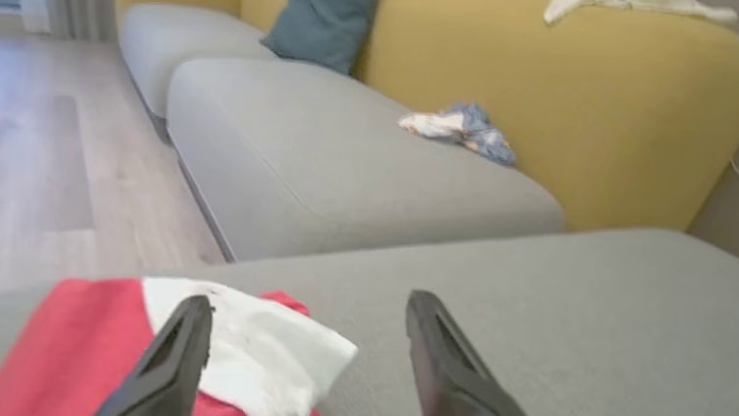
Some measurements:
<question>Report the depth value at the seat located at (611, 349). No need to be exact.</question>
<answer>I'd estimate 20 in.</answer>
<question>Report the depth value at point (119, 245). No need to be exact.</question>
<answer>I'd estimate 44 in.</answer>
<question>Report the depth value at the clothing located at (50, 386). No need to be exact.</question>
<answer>I'd estimate 9 in.</answer>
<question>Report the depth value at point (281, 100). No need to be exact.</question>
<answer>I'd estimate 45 in.</answer>
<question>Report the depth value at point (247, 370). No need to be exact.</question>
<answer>I'd estimate 10 in.</answer>
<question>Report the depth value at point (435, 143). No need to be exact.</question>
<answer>I'd estimate 41 in.</answer>
